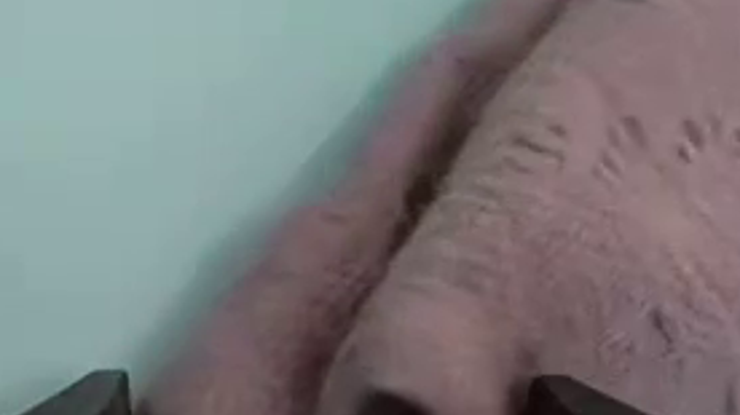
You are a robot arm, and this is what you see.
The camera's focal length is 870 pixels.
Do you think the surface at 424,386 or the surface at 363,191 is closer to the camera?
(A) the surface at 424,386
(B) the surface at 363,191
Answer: (A)
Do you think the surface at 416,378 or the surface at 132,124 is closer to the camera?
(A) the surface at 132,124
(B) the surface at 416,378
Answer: (B)
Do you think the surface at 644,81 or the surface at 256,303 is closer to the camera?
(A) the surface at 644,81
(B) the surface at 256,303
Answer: (B)
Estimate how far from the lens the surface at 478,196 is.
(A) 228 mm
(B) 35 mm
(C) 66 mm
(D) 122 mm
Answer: (D)
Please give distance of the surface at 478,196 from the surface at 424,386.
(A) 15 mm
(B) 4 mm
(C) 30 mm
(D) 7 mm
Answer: (C)
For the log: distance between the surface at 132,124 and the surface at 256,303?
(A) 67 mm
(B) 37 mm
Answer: (B)
